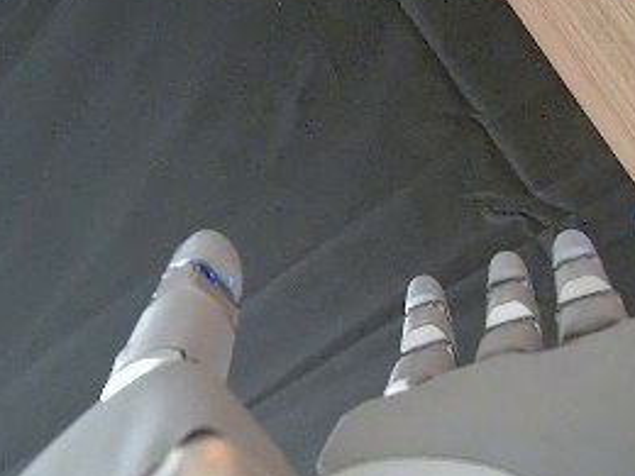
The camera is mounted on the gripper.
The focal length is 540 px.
### What's the camera-distance offset of the spot at pixel 401,198 beyond the spot at pixel 611,118?
0.086 m

### Depth reading at the black curtain at 216,89?
0.599 m

### So is the spot at pixel 348,233 further from the camera than 0.32 m, would you say? True or false?
True

### Find the distance between the spot at pixel 284,59 and the camera.
0.575 m

### Is the spot at pixel 536,267 farther from the camera than the spot at pixel 186,179, or is it the other way around?
The spot at pixel 186,179

### 0.2 m: is the spot at pixel 387,379 farther than that from the camera? True or false?
True

### What distance separates the spot at pixel 536,267 from the black curtain at 216,89?
0.378 m

